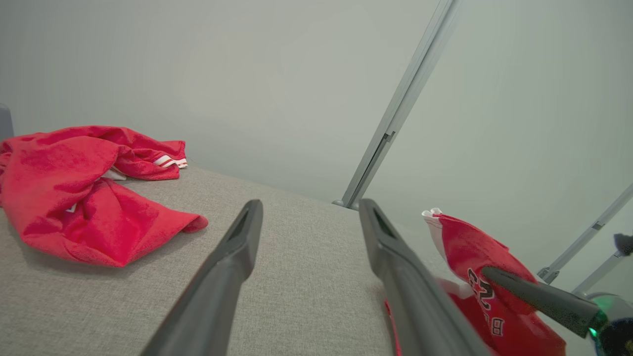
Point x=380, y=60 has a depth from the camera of 603mm.
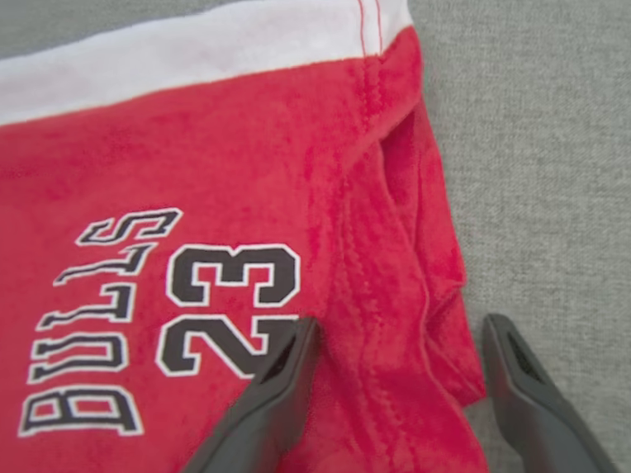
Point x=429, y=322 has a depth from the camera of 88mm.
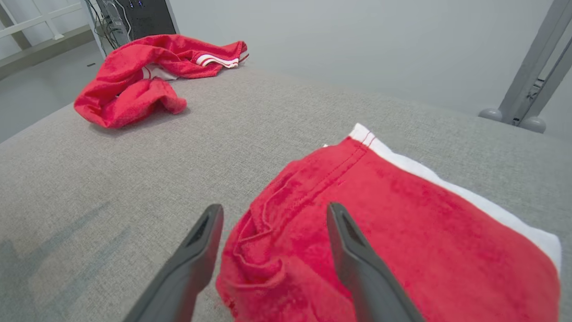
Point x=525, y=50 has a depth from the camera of 424mm.
